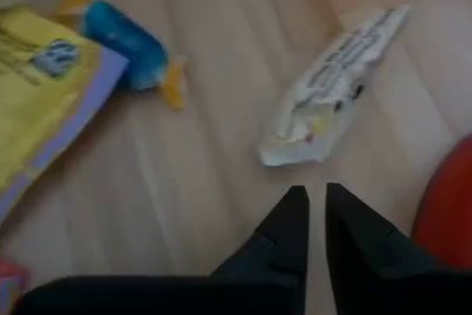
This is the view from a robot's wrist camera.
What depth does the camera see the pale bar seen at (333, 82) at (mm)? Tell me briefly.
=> The pale bar seen at (333, 82) is at a depth of 129 mm.
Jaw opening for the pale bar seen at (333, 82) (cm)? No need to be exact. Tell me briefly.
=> Width-wise, the pale bar seen at (333, 82) comes in at 2 cm.
